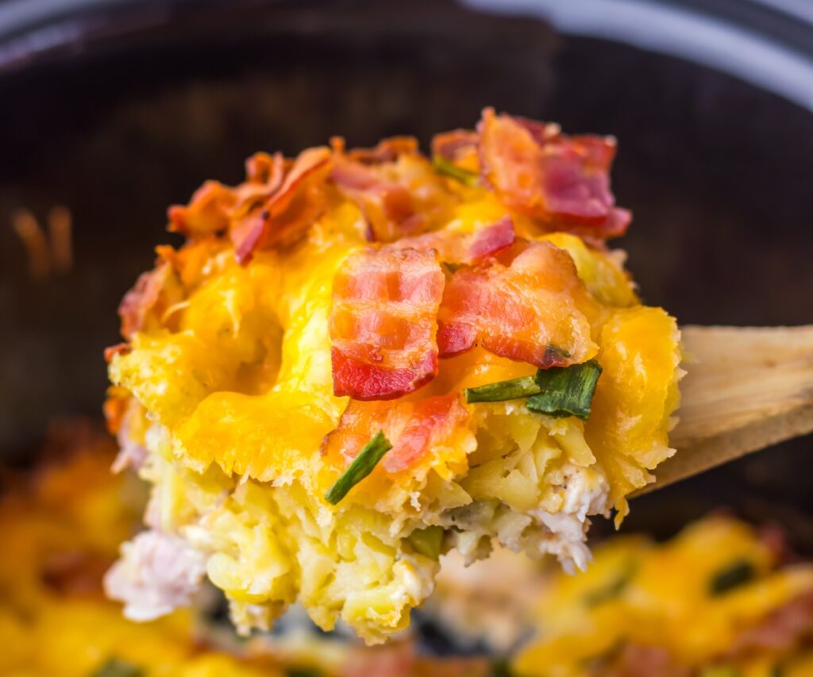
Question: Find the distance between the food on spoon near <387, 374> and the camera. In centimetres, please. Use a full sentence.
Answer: The camera is separated from the food on spoon near <387, 374> by 19.8cm.

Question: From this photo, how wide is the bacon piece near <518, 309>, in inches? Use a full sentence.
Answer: The width across the bacon piece near <518, 309> works out to 0.7in.

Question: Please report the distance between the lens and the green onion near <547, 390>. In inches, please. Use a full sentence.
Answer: The green onion near <547, 390> lies at roughly 7.8in from the camera.

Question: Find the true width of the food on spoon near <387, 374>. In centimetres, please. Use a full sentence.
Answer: The real width of the food on spoon near <387, 374> is roughly 9.1cm.

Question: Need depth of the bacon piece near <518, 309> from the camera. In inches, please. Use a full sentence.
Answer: In camera coordinates, the bacon piece near <518, 309> has a depth of 8.0in.

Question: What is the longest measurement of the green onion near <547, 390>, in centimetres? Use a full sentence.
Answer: At full length, the green onion near <547, 390> measures close to 1.9cm.

